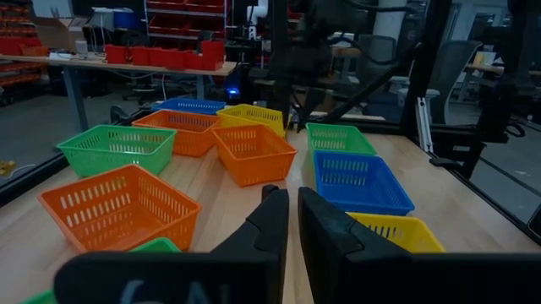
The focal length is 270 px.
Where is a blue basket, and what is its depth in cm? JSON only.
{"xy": [357, 185], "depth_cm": 48.5}
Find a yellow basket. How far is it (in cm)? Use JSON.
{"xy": [404, 230], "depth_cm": 31.2}
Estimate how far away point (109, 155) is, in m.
0.432
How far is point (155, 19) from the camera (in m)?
3.470
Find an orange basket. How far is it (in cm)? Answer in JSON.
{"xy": [119, 209], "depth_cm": 37.0}
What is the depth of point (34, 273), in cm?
28.1
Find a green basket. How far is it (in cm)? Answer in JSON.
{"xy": [149, 142], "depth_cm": 52.1}
